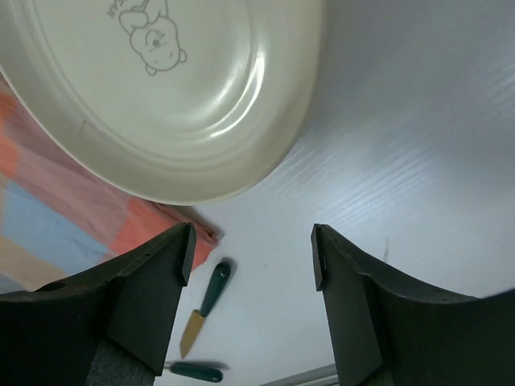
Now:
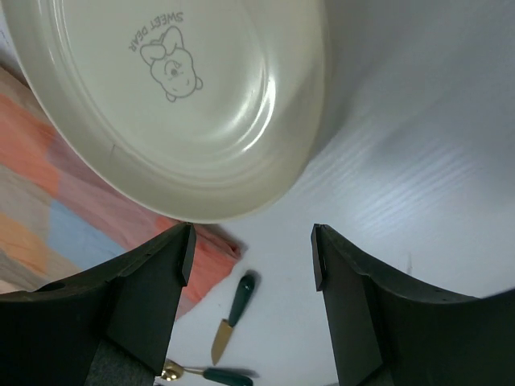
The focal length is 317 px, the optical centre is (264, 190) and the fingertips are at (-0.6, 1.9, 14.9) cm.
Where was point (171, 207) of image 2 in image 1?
[144, 188]
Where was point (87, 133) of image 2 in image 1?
[54, 106]
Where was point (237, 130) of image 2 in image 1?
[220, 109]
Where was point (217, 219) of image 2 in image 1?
[191, 201]
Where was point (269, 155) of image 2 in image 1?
[253, 136]
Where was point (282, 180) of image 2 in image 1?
[261, 164]
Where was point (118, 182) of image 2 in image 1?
[88, 161]
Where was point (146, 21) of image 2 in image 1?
out of view
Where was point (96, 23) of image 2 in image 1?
out of view
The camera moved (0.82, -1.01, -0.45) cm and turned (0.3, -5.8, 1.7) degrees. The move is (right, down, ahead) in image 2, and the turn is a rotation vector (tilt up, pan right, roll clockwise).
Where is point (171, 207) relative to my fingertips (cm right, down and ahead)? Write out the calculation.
Match in image 1: (144, 188)
Lens distortion: small
Corrected for the turn = (144, 188) rotated by (-0.3, 5.8, -1.7) degrees = (179, 193)
Disparity in y = 193 - 207 = -14 px
Pixels from centre = 193 - 190 = 3 px
Depth = (focal length * move down - pixels from centre * move ahead) / disparity = (317 * (-1.01) - 3 * (-0.45)) / (-14) = (-320.17 - (-1.35)) / (-14) = -318.82 / (-14) = 22.8 cm
Right of the camera = (x - centre x) * depth / focal length = (171 - 264) * 22.8 / 317 = -6.7 cm
Down from the camera = (y - centre y) * depth / focal length = (207 - 190) * 22.8 / 317 = 1.2 cm
Offset = (right, down, depth) - fingertips = (-6.7, 1.2, 22.8) - (-0.6, 1.9, 14.9) = (-6.1, -0.7, 7.9) cm
Between the fingers? no
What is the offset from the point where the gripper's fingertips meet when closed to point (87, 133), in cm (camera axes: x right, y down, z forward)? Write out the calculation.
Match in image 1: (54, 106)
Lens distortion: small
Corrected for the turn = (54, 106) rotated by (-0.3, 5.8, -1.7) degrees = (95, 118)
Disparity in y = 118 - 133 = -15 px
Pixels from centre = 118 - 190 = -72 px
Depth = (focal length * move down - pixels from centre * move ahead) / disparity = (317 * (-1.01) - (-72) * (-0.45)) / (-15) = (-320.17 - 32.4) / (-15) = -352.57 / (-15) = 23.5 cm
Right of the camera ~ -13.3 cm
Down from the camera ~ -4.3 cm
Offset = (right, down, depth) - fingertips = (-13.3, -4.3, 23.5) - (-0.6, 1.9, 14.9) = (-12.7, -6.2, 8.6) cm
Between the fingers? no
